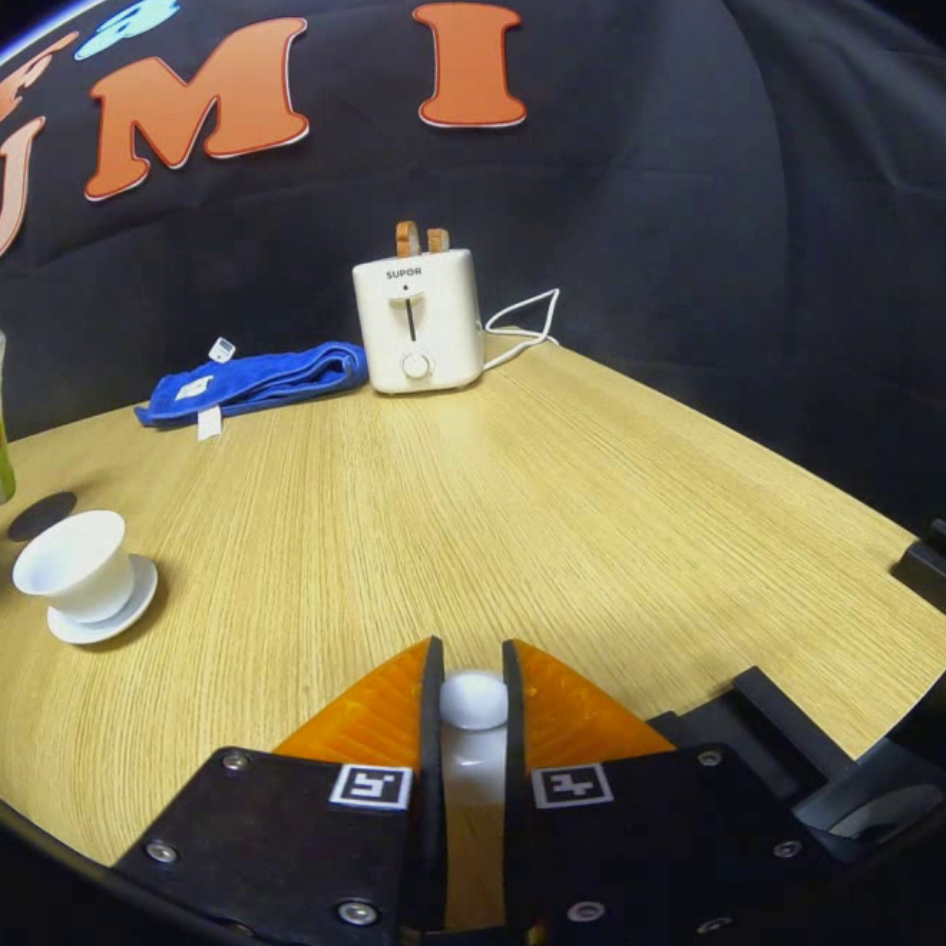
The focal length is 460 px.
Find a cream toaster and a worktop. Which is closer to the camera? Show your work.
Cream toaster: at (416, 323), depth: about 48.3 cm
Worktop: at (478, 492), depth: about 31.1 cm
Comparison: 31.1 < 48.3
Closer to the camera: worktop
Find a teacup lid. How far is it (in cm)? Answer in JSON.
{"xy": [473, 704], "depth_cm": 10.9}
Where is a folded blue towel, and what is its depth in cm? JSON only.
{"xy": [255, 380], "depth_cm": 55.3}
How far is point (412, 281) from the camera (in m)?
0.458
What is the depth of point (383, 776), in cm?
6.5
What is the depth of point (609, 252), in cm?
74.3
